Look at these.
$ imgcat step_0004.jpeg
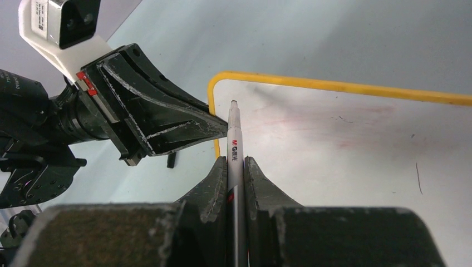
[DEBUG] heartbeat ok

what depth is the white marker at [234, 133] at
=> It's 14.7 cm away.
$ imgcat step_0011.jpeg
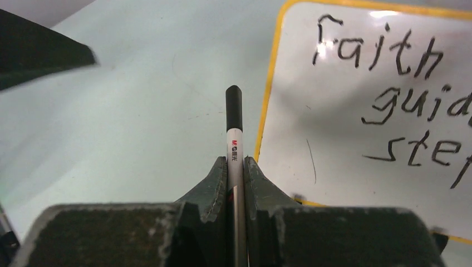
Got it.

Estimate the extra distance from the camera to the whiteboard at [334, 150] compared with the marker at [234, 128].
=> Looks like 8.8 cm.
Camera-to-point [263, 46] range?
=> Around 40.5 cm.
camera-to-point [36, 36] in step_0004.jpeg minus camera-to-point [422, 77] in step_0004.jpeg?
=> That's about -14.1 cm.
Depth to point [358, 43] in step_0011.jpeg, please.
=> The depth is 19.8 cm.
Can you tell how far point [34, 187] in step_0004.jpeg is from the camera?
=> Depth: 24.3 cm.
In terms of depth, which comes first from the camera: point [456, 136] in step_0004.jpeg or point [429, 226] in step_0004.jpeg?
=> Going with point [456, 136] in step_0004.jpeg.
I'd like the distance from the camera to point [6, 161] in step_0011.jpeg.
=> It's about 35.1 cm away.
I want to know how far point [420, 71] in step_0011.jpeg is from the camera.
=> I'd estimate 19.5 cm.
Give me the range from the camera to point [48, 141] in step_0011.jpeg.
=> Its depth is about 35.9 cm.
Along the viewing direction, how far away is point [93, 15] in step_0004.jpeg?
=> It's roughly 19.1 cm from the lens.
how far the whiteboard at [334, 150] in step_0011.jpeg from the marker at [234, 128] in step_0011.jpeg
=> approx 13.6 cm
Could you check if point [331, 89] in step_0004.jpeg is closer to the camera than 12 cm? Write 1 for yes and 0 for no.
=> 0
